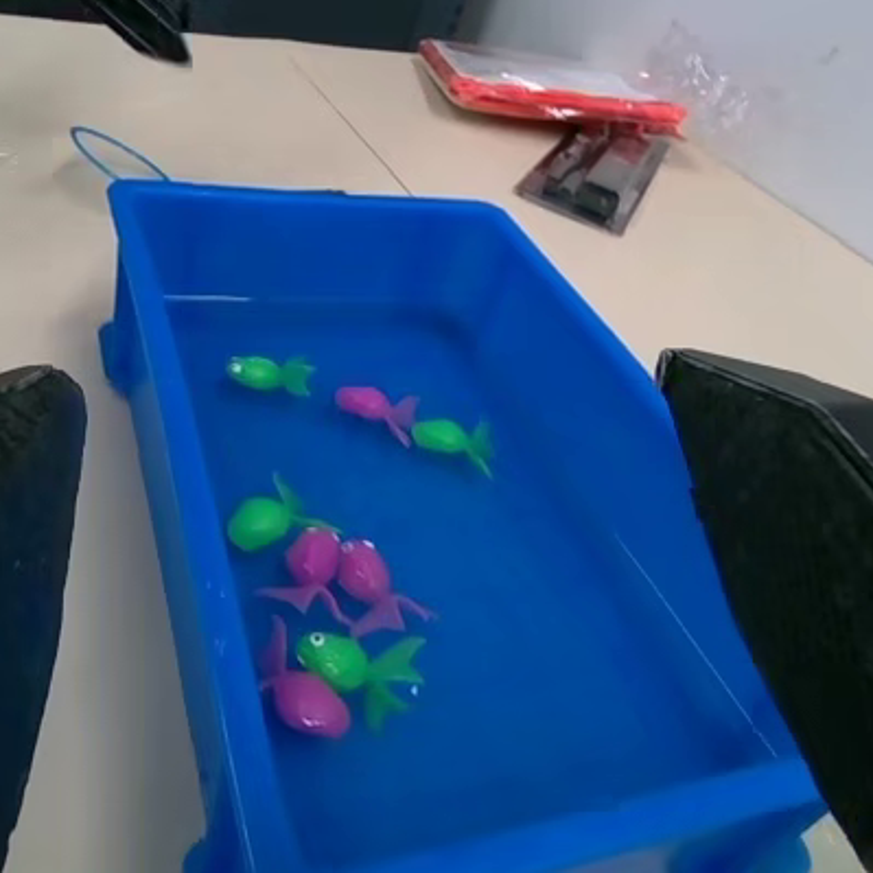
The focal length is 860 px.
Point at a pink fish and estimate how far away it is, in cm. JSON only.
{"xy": [368, 403], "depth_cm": 36.2}
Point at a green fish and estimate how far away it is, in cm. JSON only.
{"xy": [261, 375], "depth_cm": 35.6}
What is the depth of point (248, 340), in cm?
38.0
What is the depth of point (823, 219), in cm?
72.9
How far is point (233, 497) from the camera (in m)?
0.31
